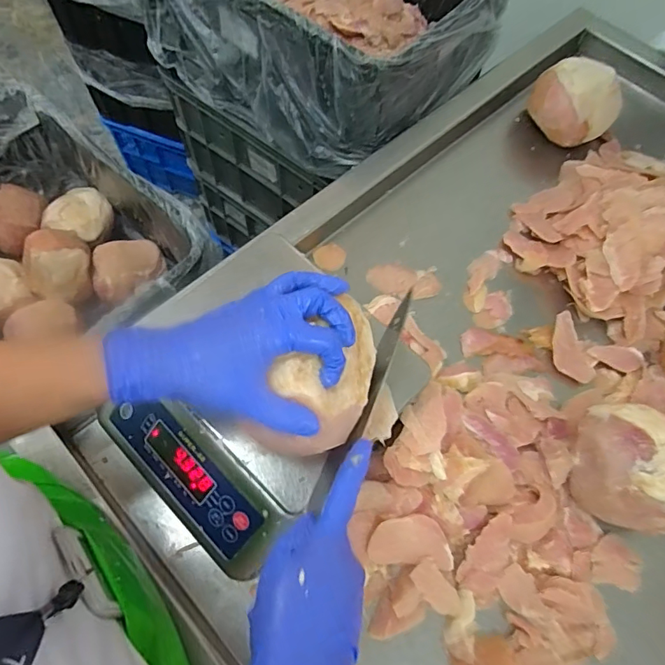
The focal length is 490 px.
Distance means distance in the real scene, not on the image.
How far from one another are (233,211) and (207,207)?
11.0 cm

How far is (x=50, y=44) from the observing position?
2.08 meters

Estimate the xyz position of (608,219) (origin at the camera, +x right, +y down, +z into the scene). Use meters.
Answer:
(0.342, -0.140, 0.606)

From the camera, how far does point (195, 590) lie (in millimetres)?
464

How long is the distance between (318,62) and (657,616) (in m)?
0.72

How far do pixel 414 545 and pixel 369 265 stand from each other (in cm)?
33.5

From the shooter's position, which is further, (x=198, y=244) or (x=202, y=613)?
(x=198, y=244)

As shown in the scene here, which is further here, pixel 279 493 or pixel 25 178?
pixel 25 178

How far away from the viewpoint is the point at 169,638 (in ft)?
1.18

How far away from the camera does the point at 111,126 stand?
59.10 inches

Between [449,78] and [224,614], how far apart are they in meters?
0.72

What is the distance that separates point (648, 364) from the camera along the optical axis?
1.961 feet

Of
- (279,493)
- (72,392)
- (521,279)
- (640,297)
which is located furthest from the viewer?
(521,279)

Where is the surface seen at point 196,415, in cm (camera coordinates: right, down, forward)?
(-12.0, 7.3, 43.0)

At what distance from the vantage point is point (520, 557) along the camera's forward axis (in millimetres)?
490

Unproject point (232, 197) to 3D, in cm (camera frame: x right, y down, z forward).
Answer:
(-22.5, -30.2, 109.7)

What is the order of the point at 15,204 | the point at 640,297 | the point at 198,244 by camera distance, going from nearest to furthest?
the point at 640,297 < the point at 198,244 < the point at 15,204

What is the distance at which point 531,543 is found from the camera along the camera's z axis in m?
0.49

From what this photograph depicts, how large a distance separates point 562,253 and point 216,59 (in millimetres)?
576

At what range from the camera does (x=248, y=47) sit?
2.264ft

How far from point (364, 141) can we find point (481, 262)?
0.754 feet

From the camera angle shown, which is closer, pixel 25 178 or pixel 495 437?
pixel 495 437

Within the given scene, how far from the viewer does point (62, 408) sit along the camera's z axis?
0.32m
